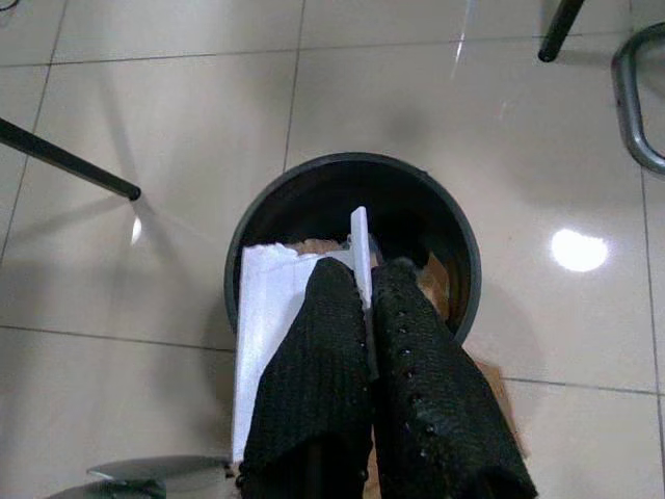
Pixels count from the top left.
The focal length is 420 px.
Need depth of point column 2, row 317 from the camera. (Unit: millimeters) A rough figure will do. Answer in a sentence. The camera depth at point column 2, row 317 is 770mm.
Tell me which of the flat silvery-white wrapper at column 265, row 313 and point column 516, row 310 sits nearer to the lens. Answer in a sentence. Measured from the camera, the closer of the flat silvery-white wrapper at column 265, row 313 and point column 516, row 310 is the flat silvery-white wrapper at column 265, row 313.
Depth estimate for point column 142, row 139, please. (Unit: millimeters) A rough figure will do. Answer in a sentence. As far as I can tell, point column 142, row 139 is 788mm from the camera.
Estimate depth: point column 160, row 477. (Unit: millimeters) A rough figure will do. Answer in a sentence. The range from the camera to point column 160, row 477 is 369mm.
